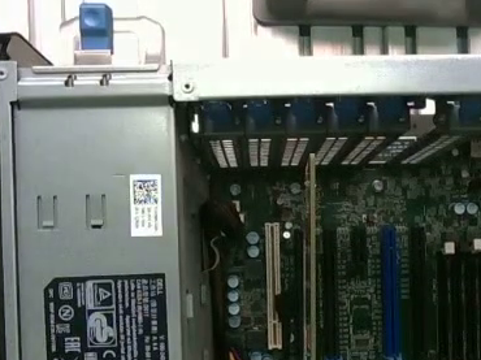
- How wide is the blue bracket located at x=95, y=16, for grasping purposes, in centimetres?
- 1.3 centimetres.
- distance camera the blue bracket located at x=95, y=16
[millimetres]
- 212 millimetres.
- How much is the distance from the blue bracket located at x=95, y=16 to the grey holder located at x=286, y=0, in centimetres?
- 18.8 centimetres.
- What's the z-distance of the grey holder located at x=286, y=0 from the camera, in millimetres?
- 361 millimetres.
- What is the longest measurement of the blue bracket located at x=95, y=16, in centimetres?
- 1.8 centimetres.
